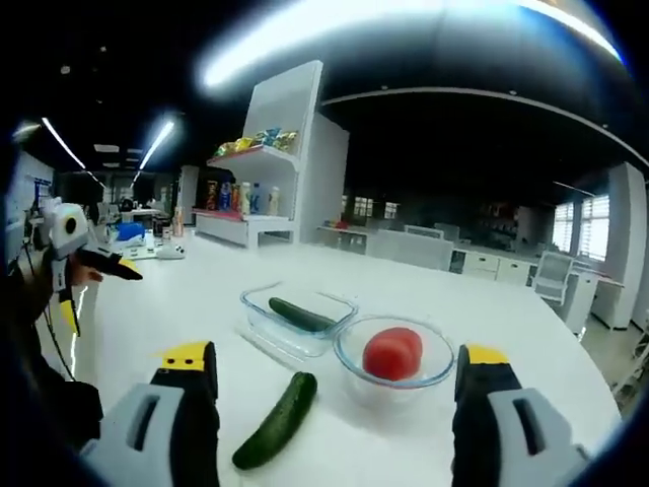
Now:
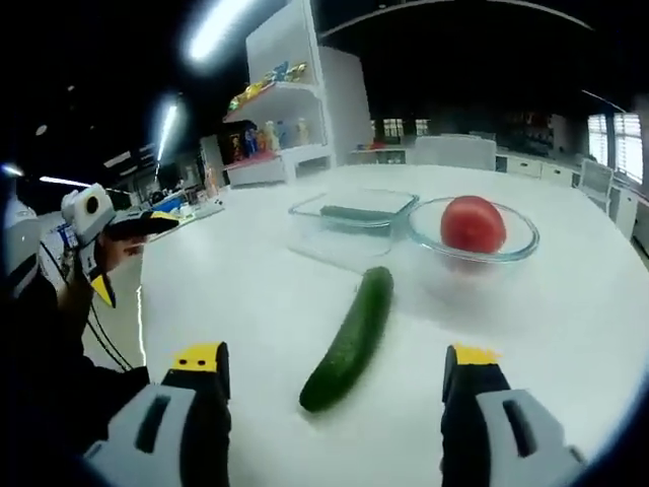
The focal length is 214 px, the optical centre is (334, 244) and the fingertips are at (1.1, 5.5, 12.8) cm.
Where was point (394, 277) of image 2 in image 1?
[320, 381]
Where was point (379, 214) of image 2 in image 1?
[320, 320]
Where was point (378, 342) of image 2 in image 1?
[299, 431]
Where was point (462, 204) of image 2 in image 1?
[386, 339]
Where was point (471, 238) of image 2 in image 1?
[386, 368]
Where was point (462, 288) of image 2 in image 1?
[378, 399]
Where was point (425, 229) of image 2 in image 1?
[350, 354]
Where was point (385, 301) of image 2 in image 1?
[308, 402]
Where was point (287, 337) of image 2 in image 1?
[226, 409]
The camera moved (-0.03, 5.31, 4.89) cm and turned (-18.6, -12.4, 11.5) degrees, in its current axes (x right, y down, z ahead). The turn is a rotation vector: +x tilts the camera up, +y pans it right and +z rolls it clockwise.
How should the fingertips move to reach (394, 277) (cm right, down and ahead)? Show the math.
In image 1: (320, 381)
Lens distortion: too large to triangulate
Depth by eye ≈ 25.0 cm
Right of the camera ≈ 7.3 cm
Down from the camera ≈ 4.0 cm
Offset = (right, down, depth) − fingertips = (7.3, 4.0, 25.0) − (1.1, 5.5, 12.8) = (6.2, -1.5, 12.2) cm
Would closing now pinch that exact spot? no
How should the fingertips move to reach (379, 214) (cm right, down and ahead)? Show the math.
In image 1: (320, 320)
Lens distortion: too large to triangulate
Depth by eye ≈ 34.6 cm
Right of the camera ≈ 7.4 cm
Down from the camera ≈ -5.0 cm
Offset = (right, down, depth) − fingertips = (7.4, -5.0, 34.6) − (1.1, 5.5, 12.8) = (6.3, -10.5, 21.8) cm
Would closing now pinch that exact spot? no
